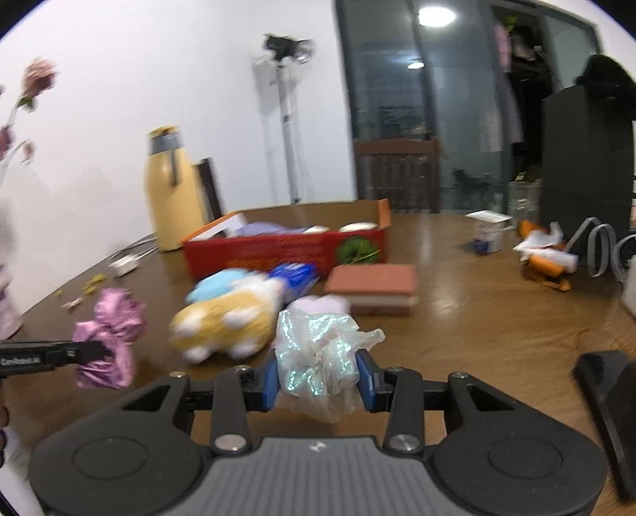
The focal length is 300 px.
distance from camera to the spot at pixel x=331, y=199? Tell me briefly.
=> In this image, the depth of the spot at pixel x=331, y=199 is roughly 2.055 m.
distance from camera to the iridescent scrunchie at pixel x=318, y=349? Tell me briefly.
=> In this image, the depth of the iridescent scrunchie at pixel x=318, y=349 is roughly 0.131 m.
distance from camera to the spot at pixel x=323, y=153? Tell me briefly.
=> In this image, the depth of the spot at pixel x=323, y=153 is roughly 1.912 m.
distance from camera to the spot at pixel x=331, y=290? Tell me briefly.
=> In this image, the depth of the spot at pixel x=331, y=290 is roughly 0.323 m.
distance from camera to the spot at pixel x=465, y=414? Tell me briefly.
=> In this image, the depth of the spot at pixel x=465, y=414 is roughly 0.064 m.
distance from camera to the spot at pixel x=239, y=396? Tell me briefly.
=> In this image, the depth of the spot at pixel x=239, y=396 is roughly 0.077 m.
